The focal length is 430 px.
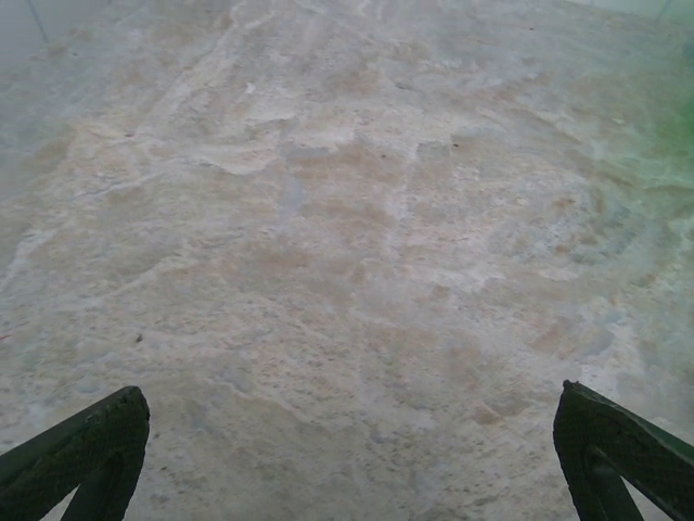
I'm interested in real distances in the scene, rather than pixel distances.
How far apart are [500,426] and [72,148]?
21.8 centimetres

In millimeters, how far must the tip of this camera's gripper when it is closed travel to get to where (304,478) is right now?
42

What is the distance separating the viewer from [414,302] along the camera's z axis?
0.17m

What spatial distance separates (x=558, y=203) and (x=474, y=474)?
143 millimetres

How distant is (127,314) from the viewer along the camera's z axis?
0.487ft

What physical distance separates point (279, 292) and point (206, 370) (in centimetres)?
3.9

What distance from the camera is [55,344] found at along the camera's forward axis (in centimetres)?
13.9

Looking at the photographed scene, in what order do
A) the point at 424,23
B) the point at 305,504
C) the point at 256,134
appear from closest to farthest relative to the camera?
the point at 305,504, the point at 256,134, the point at 424,23

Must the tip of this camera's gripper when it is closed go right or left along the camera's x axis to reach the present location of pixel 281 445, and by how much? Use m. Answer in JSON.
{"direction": "left", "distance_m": 0.021}

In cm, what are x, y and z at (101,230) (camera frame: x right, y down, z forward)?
(-9.9, -1.3, 17.0)

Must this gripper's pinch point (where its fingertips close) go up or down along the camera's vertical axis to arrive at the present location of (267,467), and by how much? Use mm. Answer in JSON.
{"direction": "down", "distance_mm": 27}

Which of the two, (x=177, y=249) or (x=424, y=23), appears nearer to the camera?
(x=177, y=249)

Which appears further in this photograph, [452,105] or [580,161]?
[452,105]

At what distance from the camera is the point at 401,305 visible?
6.42 inches

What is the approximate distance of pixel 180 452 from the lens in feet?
0.40

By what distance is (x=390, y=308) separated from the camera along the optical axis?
0.531ft

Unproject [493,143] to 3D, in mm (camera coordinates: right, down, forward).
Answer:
(83, -67, 238)

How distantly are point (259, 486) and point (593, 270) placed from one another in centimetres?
16.1

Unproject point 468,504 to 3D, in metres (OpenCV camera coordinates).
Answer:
(0.036, 0.070, 0.123)

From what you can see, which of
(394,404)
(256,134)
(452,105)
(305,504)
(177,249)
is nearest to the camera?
(305,504)

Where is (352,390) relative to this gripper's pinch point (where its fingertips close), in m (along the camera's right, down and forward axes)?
(0.001, 0.009, 0.045)

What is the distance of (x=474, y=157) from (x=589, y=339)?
0.11 meters

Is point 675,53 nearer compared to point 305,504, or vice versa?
point 305,504

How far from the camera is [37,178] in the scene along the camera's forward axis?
18.4cm

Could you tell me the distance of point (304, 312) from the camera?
0.16m

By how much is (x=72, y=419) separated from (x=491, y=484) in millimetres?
113

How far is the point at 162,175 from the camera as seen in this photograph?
0.19m
